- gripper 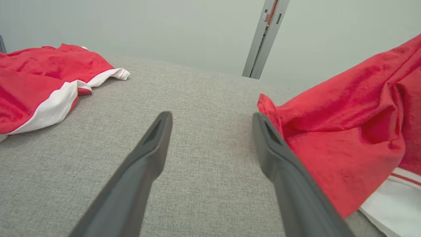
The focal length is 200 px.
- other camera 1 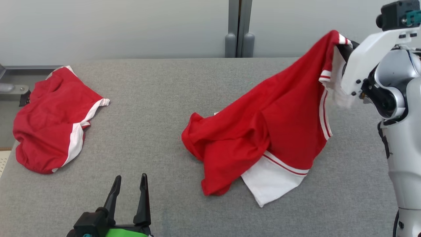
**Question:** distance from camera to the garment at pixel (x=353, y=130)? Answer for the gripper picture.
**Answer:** 24.4 centimetres

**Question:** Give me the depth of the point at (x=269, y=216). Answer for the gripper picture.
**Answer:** 20.7 centimetres

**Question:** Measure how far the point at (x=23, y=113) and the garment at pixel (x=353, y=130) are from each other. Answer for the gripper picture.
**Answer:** 38.6 centimetres

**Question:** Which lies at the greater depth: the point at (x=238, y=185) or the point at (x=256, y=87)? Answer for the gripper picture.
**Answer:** The point at (x=256, y=87)

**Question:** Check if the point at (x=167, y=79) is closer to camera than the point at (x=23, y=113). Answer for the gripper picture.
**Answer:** No

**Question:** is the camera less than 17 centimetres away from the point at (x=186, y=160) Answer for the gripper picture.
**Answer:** No

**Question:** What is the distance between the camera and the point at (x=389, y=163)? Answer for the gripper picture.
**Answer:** 20.8 centimetres

